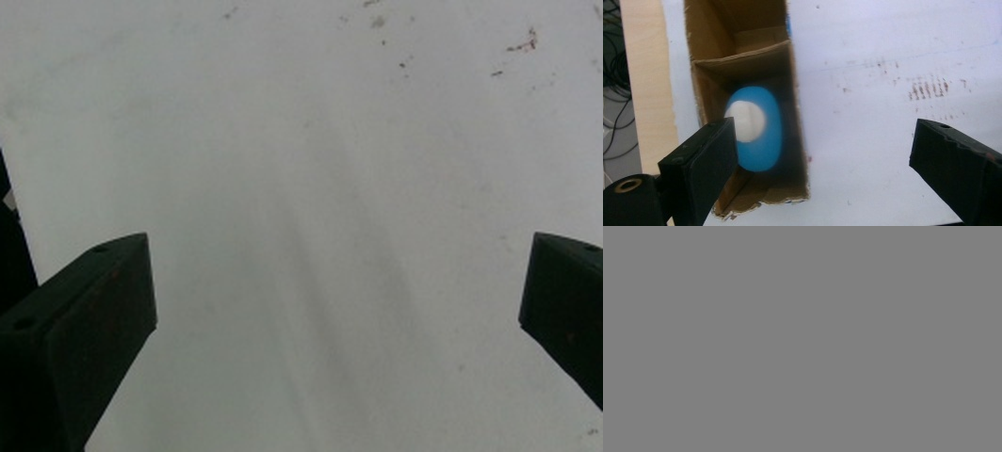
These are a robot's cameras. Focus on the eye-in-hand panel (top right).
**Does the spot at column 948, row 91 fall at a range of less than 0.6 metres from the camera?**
yes

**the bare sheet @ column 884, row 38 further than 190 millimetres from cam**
yes

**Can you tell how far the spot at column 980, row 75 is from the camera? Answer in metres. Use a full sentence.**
Measured from the camera, the spot at column 980, row 75 is 0.361 metres away.

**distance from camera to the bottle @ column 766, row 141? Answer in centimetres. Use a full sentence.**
Measured from the camera, the bottle @ column 766, row 141 is 18.2 centimetres away.

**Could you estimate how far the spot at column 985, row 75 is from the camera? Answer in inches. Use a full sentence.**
The camera is separated from the spot at column 985, row 75 by 14.2 inches.

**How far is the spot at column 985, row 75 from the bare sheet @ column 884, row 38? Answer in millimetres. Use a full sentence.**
Between the spot at column 985, row 75 and the bare sheet @ column 884, row 38, the distance is 191 millimetres.

